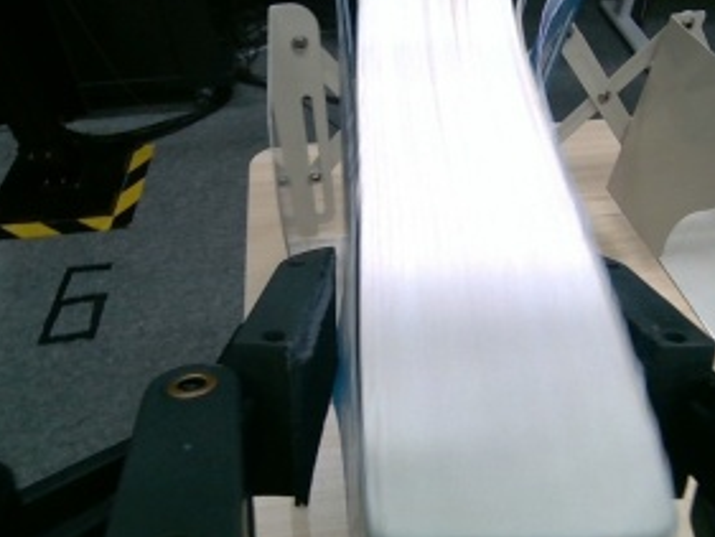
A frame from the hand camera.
depth reading for pixel 159,250: 130.0 cm
sensor-to-pixel 286,29 distance: 28.8 cm
pixel 136,87 distance to camera: 160.6 cm
pixel 44,321 range from camera: 118.2 cm
viewer distance to pixel 464,497: 6.2 cm
measured depth of pixel 334,189: 38.8 cm
